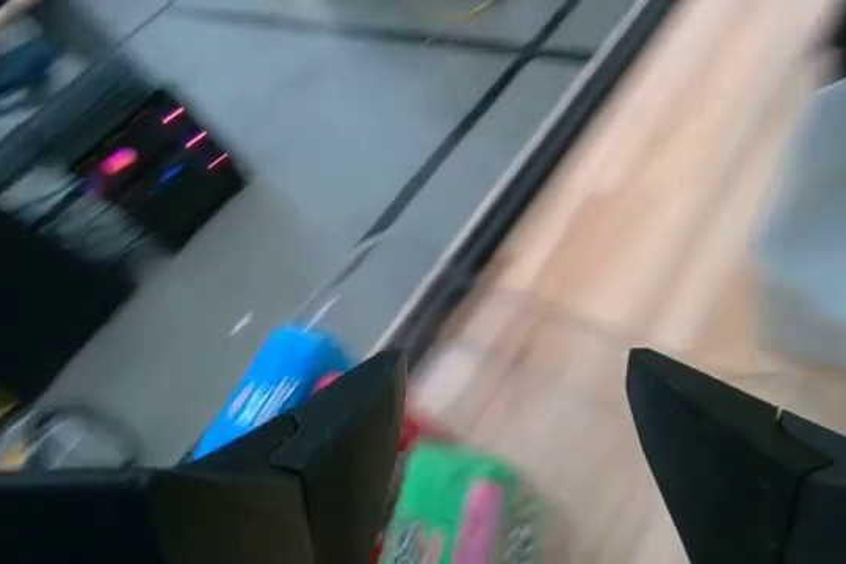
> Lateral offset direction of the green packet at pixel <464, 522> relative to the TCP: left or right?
Left
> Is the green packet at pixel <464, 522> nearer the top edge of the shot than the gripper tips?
No
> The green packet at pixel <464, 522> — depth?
166 millimeters
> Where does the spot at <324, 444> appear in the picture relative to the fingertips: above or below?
Below
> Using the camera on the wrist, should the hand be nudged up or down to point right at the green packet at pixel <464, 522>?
Down
